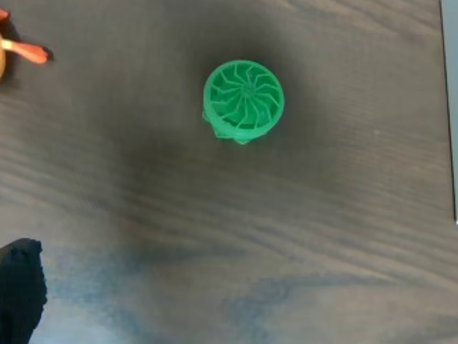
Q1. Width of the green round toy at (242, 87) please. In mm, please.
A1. 50 mm.

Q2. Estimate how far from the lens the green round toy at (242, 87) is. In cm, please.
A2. 28.3 cm.

